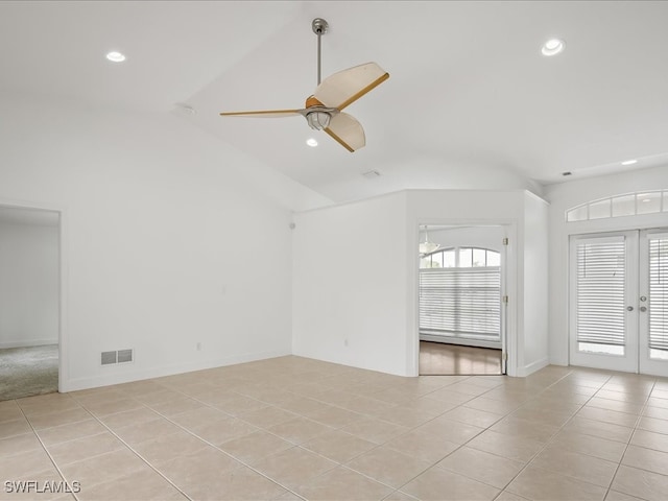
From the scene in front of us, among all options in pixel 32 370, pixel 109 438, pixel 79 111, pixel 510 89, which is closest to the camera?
pixel 109 438

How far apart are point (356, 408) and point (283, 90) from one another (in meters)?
3.57

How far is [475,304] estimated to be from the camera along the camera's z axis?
337 inches

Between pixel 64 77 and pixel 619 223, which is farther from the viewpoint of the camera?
pixel 619 223

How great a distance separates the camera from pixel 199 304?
5941 mm

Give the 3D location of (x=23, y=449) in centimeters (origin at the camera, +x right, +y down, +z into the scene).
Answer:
(-238, 152, 314)

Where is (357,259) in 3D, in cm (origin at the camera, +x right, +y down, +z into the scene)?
(36, 14, 627)

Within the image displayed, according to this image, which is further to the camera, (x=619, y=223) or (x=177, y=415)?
(x=619, y=223)

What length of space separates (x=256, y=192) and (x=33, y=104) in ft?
10.1

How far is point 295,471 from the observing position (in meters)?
2.80

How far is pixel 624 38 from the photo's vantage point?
3371mm

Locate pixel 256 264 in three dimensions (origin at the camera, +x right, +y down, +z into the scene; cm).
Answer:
(-127, 23, 671)

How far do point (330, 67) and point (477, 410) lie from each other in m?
3.80

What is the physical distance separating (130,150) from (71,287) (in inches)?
73.0

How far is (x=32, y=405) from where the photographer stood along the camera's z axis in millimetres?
4227

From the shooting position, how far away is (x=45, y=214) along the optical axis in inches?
274

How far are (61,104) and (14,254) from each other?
5018 mm

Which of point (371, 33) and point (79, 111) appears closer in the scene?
point (371, 33)

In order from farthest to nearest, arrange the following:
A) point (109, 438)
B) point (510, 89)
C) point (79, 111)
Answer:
point (79, 111), point (510, 89), point (109, 438)

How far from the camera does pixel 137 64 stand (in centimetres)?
411

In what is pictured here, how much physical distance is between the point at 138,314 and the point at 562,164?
600 cm

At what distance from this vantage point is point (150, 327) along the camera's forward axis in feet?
17.8

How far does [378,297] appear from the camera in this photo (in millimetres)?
5949
